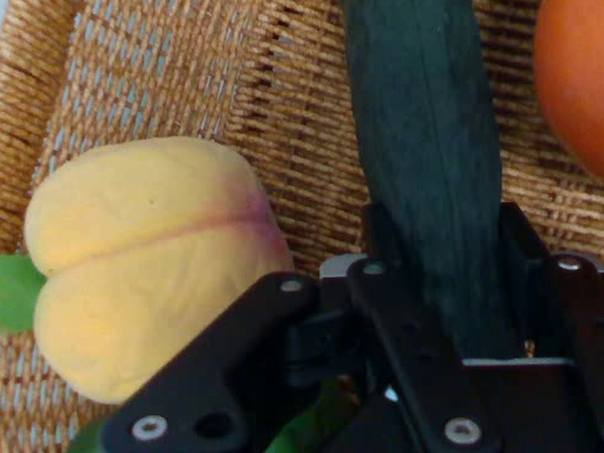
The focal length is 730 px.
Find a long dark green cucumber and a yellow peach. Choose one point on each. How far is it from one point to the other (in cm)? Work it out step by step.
Long dark green cucumber: pixel (417, 89), depth ≈ 18.1 cm
Yellow peach: pixel (147, 259), depth ≈ 19.2 cm
Gap across the image ≈ 8.1 cm
Depth gap = 19.2 - 18.1 = 1.1 cm
Straight-line distance = sqrt(gap across the image^2 + depth gap^2) = sqrt(8.1^2 + 1.1^2) = 8.2 cm
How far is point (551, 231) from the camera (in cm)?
22.9
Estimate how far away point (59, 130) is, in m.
0.236
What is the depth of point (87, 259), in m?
0.193
